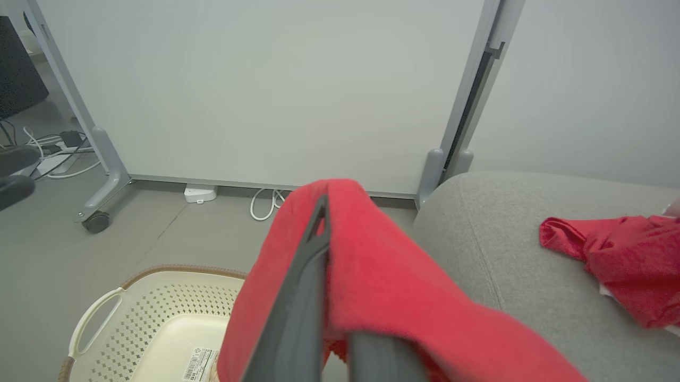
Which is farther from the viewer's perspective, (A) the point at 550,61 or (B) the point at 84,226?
(B) the point at 84,226

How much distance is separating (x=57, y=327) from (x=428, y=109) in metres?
0.955

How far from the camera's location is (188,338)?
0.506 m

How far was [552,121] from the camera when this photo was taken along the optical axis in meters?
0.611

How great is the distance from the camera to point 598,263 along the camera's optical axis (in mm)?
224

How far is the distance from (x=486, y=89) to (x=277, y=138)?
1.716ft

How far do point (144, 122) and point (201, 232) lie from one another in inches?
13.21

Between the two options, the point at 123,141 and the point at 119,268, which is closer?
the point at 119,268

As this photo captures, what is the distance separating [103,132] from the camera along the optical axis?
0.715 meters

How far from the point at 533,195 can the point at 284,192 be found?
2.219ft

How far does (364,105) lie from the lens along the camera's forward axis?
623mm

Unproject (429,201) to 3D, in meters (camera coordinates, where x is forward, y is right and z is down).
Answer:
(0.469, 0.166, 0.023)

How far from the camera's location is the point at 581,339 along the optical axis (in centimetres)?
20.4

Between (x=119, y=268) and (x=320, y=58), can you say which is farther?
(x=119, y=268)

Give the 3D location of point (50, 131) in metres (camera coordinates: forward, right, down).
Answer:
(1.190, -1.402, -0.281)

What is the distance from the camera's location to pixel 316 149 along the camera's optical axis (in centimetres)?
70.8

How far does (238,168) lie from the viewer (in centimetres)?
76.5

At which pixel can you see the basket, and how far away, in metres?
(154, 318), 0.500 metres
